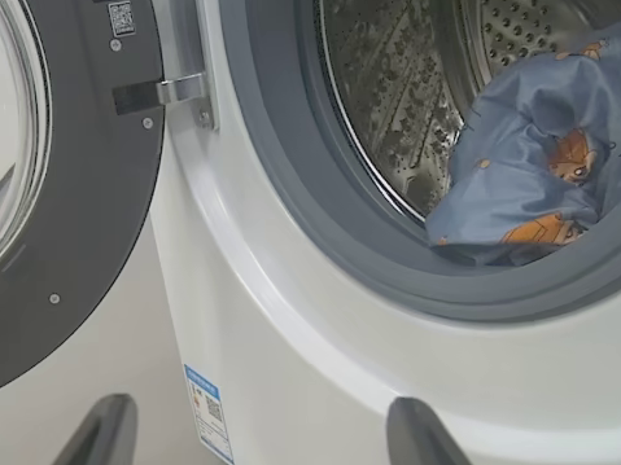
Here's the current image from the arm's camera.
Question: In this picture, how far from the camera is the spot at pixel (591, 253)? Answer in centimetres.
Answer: About 31cm.

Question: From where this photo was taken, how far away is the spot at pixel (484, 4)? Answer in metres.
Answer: About 0.75m.

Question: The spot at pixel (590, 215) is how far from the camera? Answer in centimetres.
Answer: About 40cm.

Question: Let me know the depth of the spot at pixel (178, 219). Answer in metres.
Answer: About 0.57m.

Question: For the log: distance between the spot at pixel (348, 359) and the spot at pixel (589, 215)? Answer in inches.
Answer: About 7in.

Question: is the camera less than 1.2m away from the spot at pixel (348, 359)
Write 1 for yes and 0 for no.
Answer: 1

